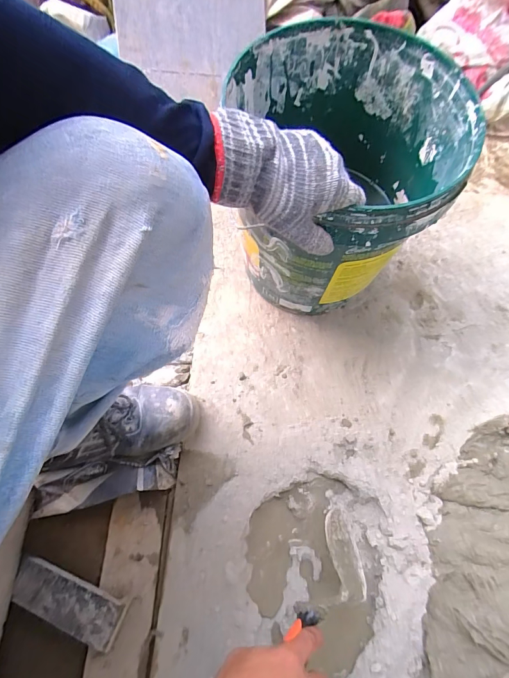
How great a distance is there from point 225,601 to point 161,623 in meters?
0.101

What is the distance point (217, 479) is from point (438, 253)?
0.599 metres

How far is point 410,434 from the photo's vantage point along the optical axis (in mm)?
590

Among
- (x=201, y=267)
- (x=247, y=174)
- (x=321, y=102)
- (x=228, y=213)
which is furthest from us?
(x=228, y=213)

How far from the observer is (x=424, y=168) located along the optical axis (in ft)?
1.695

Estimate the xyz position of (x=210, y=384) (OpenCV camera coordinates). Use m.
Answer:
(-0.077, 0.079, 0.625)

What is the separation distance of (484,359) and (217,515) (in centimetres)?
52.5

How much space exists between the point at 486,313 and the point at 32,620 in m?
0.876

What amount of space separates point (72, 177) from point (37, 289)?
0.194ft

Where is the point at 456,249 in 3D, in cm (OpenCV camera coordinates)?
(40.5, -18.0, 72.0)

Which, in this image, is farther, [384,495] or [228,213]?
[228,213]

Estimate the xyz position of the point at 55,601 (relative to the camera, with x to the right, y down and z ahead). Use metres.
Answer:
(-0.268, 0.353, 0.482)

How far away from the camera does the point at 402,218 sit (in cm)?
37.7

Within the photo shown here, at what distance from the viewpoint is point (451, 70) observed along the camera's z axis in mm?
433

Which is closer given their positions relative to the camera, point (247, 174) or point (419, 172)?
point (247, 174)

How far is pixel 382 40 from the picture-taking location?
1.527 feet

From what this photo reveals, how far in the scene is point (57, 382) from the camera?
0.627ft

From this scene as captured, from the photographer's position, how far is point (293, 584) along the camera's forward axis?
0.496 meters

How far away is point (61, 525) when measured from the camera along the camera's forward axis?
540mm

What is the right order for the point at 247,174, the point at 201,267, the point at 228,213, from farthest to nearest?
the point at 228,213
the point at 247,174
the point at 201,267

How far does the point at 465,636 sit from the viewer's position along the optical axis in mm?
443

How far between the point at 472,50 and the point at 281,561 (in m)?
1.054

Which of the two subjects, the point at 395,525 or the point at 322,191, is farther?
the point at 395,525
